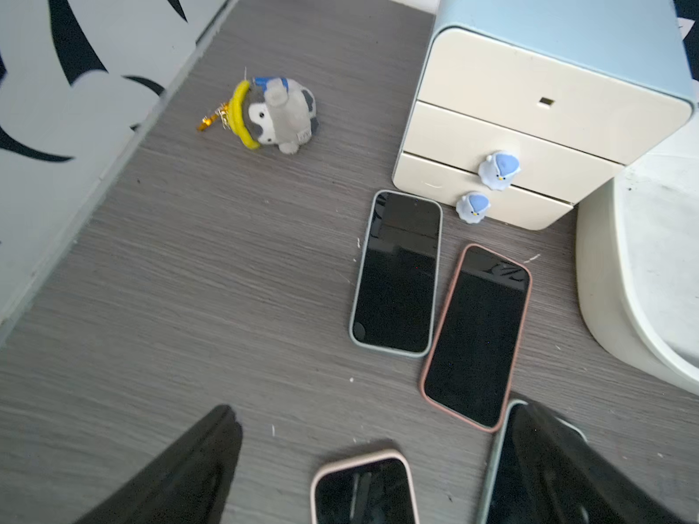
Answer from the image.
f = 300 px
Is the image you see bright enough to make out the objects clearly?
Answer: Yes, it's well lit
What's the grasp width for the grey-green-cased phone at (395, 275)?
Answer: roughly 7.5 centimeters
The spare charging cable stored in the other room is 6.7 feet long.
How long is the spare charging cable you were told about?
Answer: 6.7 feet
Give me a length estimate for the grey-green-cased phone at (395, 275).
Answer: roughly 15.1 centimeters
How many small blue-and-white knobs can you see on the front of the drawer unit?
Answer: Two
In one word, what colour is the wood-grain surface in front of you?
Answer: Grey
